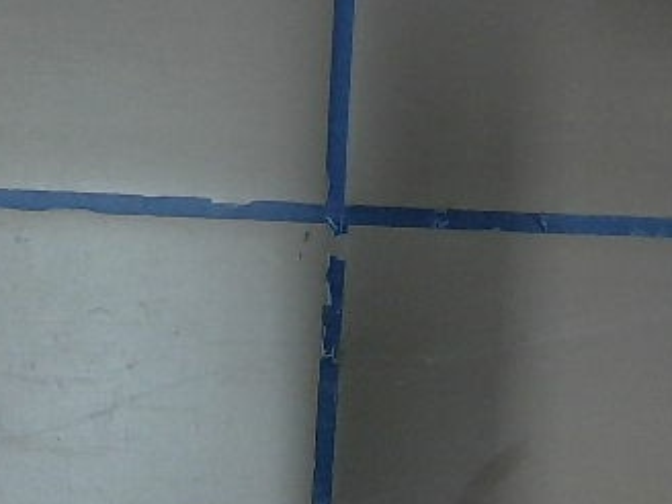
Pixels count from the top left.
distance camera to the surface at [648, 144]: 480mm
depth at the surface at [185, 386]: 485mm
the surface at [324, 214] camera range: 476mm
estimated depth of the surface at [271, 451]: 493mm
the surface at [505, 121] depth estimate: 474mm
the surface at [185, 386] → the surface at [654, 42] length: 290mm
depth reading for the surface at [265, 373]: 487mm
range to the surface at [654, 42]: 472mm
